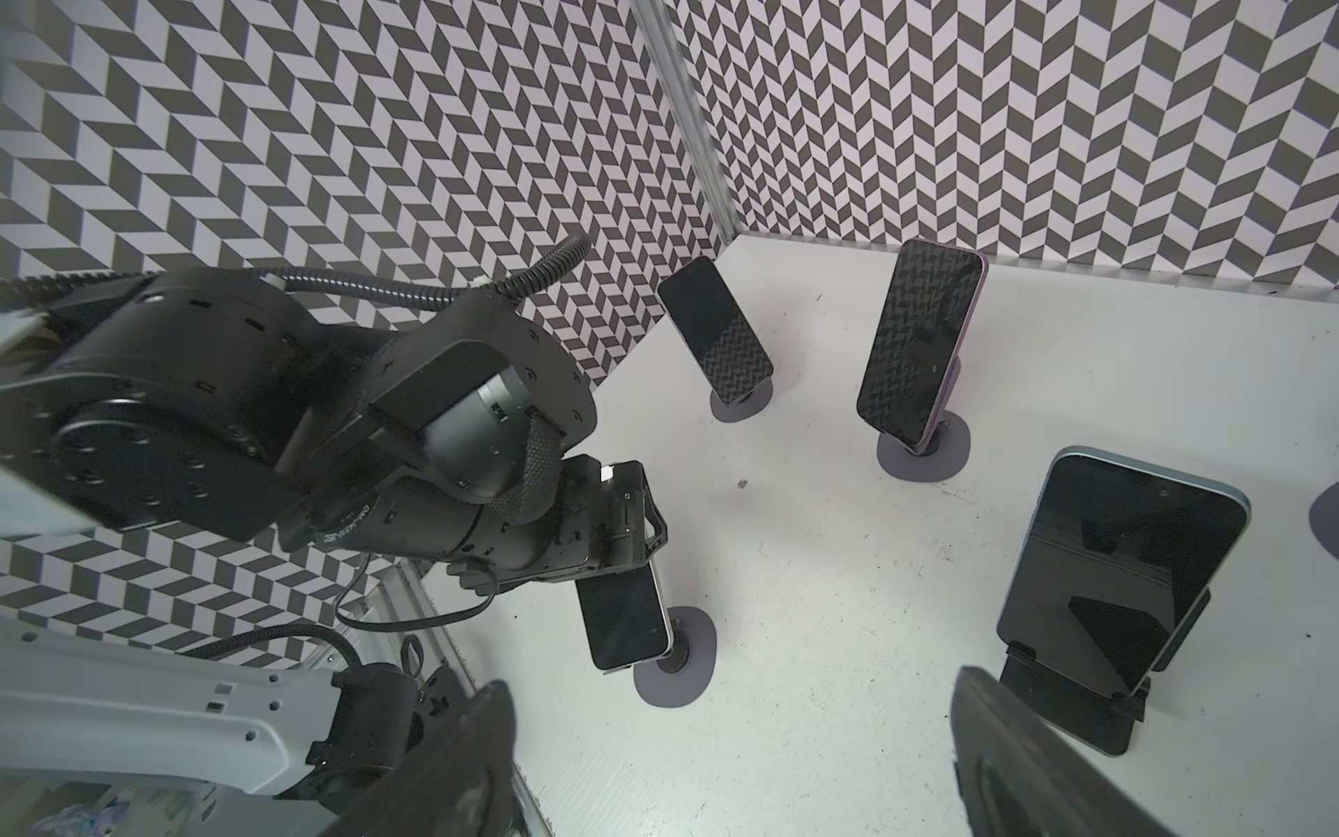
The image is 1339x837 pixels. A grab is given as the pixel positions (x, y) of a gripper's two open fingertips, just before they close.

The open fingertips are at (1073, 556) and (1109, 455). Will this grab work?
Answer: Yes

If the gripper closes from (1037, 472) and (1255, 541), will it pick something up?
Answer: Yes

